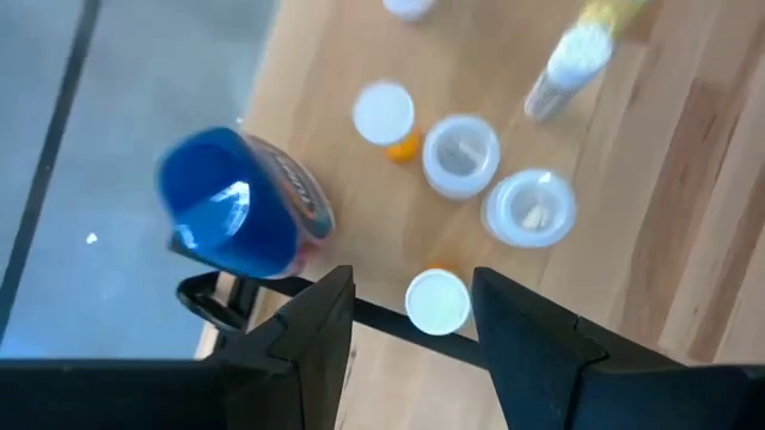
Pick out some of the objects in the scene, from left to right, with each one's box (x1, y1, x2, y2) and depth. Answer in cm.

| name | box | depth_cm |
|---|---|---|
| blue capped bottle | [158, 128, 335, 278] | 13.9 |
| clear white-capped vial | [524, 23, 613, 121] | 13.8 |

